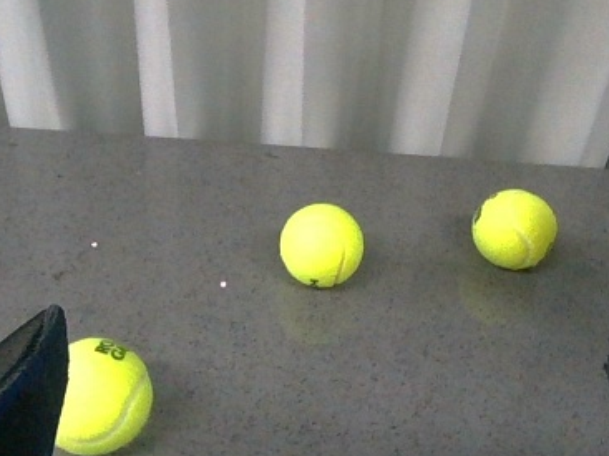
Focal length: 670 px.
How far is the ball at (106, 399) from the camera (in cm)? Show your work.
Physical span ≈ 6.2 cm
Edges: (99, 454), (115, 342)
Span in pixels = sqrt((115 - 99)^2 + (454 - 342)^2) = 113 px
Distance = focal length * physical span / span in pixels = 670 * 6.2 / 113 = 36.8 cm
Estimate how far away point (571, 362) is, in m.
0.48
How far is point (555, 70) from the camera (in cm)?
69.5
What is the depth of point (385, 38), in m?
0.69
